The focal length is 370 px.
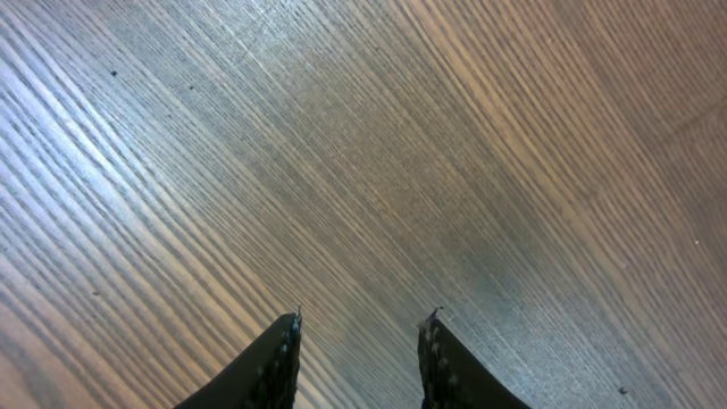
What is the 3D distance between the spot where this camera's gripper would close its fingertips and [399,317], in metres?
0.083

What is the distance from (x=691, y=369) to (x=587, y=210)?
4.02 inches

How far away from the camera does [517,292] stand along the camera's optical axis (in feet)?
0.562

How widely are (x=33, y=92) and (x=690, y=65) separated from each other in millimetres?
272

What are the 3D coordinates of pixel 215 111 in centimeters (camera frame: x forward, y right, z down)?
(15.3, -6.2, -3.9)

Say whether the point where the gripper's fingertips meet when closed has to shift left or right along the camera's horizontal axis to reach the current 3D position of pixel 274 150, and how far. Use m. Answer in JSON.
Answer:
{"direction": "left", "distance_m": 0.037}

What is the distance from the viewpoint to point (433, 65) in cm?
14.9

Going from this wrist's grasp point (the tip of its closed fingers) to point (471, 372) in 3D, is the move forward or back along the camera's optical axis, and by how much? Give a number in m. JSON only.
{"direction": "back", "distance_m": 0.030}

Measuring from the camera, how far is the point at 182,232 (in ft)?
0.542

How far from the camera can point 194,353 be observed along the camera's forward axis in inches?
7.06

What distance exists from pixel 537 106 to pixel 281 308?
5.70 inches

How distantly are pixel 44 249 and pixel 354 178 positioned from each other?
146 mm

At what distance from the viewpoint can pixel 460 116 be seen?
0.504 ft

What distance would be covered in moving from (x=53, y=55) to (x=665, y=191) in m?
0.265

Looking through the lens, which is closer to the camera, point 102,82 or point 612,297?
point 102,82

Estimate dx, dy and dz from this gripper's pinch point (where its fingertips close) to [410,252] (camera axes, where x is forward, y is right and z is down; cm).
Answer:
(7.2, 2.2, -1.2)

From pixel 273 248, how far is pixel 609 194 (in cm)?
15.1

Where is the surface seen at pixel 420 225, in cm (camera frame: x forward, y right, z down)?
(16.4, 2.5, 0.9)

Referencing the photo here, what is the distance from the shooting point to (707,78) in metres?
0.151

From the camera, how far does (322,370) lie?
181 millimetres

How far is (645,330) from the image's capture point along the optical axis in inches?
6.91

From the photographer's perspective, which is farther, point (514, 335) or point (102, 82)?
point (514, 335)

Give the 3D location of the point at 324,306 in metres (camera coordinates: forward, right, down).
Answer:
(0.173, -0.019, 0.047)

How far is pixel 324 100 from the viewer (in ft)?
0.500

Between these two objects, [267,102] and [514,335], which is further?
[514,335]
